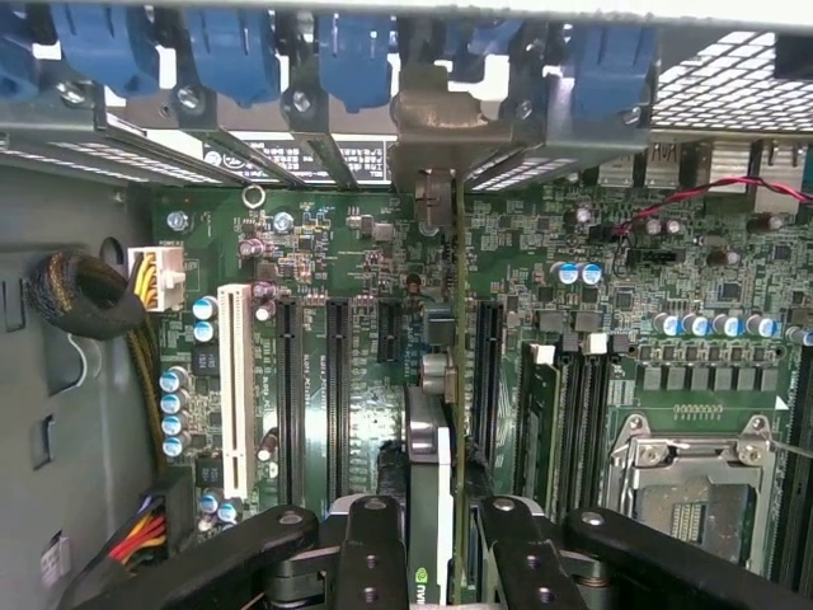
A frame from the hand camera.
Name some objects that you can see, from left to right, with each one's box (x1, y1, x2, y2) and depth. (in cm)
- black sleeved cable: [28, 250, 146, 341], 14.2 cm
- blue plastic clip: [51, 4, 159, 98], 7.6 cm
- red wire: [109, 516, 165, 562], 18.7 cm
- white power connector: [127, 247, 185, 313], 18.4 cm
- green motherboard: [154, 187, 813, 573], 21.2 cm
- blue plastic clip: [184, 9, 281, 108], 7.6 cm
- white PCI slot: [217, 285, 255, 499], 19.1 cm
- black PCIe slot: [276, 297, 304, 505], 20.5 cm
- blue plastic clip: [318, 14, 393, 113], 8.0 cm
- black PCIe slot: [326, 299, 352, 502], 20.4 cm
- black PCIe slot: [377, 300, 401, 362], 20.4 cm
- blue plastic clip: [445, 19, 522, 83], 8.7 cm
- black PCIe slot: [473, 301, 503, 466], 20.4 cm
- black PCIe slot: [556, 355, 584, 516], 20.8 cm
- blue plastic clip: [564, 25, 657, 119], 7.9 cm
- black PCIe slot: [579, 355, 611, 507], 20.9 cm
- red wire: [612, 177, 813, 235], 18.6 cm

